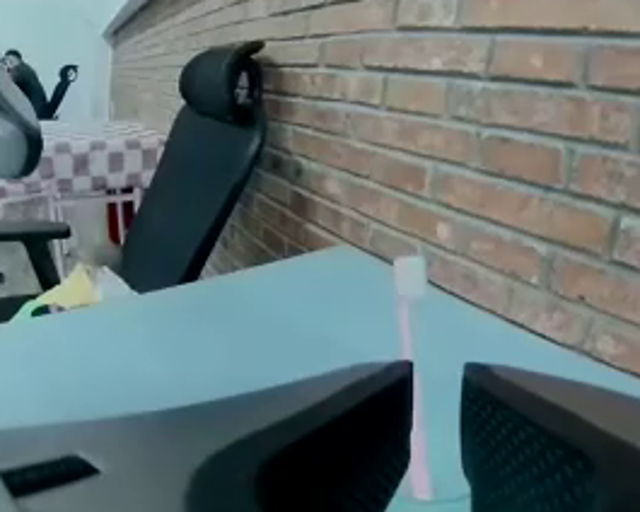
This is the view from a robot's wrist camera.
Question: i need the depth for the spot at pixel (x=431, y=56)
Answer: 41.8 cm.

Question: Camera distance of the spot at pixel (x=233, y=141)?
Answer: 67.3 cm.

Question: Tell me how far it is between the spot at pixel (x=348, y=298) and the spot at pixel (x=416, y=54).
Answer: 34.5 cm.

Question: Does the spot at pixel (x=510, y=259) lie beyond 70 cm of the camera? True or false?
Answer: False.

